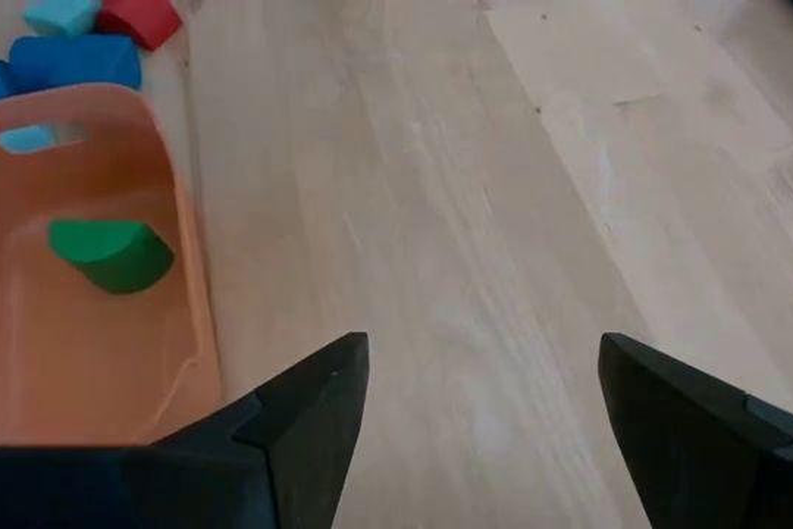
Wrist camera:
What's the horizontal offset of the green half-round block at (118, 252) from the tool tip in this view? Round it. Compared with the fingertips, the green half-round block at (118, 252) sits off to the side by 6 inches to the left.
I need to point straight at the light blue block at (27, 140). How much left/right, how much up/down? Round it. In the wrist camera view, aligning the jaws with the light blue block at (27, 140) takes a move of 7 inches to the left and 1 inch up.
Camera distance of the light blue block at (27, 140)? Round it. Measured from the camera, the light blue block at (27, 140) is 8 inches away.
What's the distance to the green half-round block at (118, 252) from the camera position? Round it. The range from the camera to the green half-round block at (118, 252) is 8 inches.
